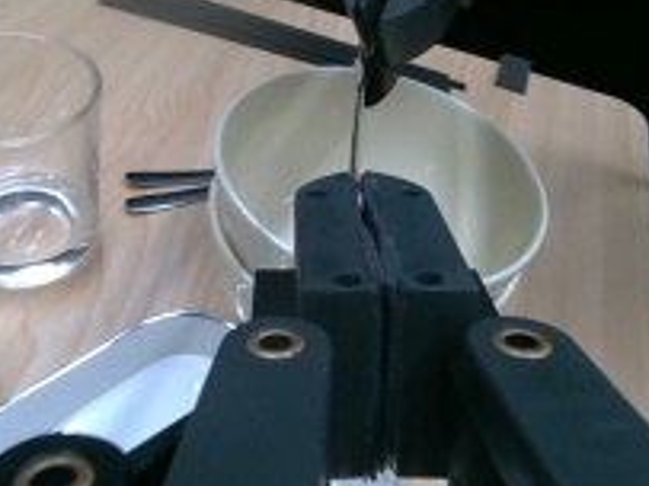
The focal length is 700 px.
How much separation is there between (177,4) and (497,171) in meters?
0.287

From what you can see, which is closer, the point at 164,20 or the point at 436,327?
the point at 436,327

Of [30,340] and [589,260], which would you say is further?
[589,260]

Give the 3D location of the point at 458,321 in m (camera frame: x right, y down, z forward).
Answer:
(0.015, 0.009, 0.081)

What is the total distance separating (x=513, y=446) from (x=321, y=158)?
0.247 m

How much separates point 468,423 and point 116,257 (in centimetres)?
25.7

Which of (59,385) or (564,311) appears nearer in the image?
(59,385)

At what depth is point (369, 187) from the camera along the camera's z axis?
116 mm

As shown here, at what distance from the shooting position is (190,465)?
0.186 feet

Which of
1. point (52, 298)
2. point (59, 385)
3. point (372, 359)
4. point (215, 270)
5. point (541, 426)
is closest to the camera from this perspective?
point (541, 426)

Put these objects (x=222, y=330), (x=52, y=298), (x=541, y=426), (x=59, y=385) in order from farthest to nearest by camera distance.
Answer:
(x=52, y=298) > (x=222, y=330) > (x=59, y=385) > (x=541, y=426)

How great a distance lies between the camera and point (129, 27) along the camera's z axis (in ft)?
1.444

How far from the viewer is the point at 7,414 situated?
228mm

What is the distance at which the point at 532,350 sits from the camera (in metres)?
0.073

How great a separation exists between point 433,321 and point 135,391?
0.203 m

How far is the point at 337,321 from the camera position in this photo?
0.082 metres

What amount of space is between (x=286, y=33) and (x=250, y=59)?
0.138 ft

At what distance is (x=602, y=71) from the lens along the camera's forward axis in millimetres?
1072

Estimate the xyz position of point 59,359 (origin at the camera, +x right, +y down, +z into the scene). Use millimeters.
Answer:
(-104, 45, 270)

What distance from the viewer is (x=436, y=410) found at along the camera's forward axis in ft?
0.273

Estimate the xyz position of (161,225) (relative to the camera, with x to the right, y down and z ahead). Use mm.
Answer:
(-78, -9, 326)

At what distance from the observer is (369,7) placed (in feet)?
0.534

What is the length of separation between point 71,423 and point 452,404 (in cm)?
20.2
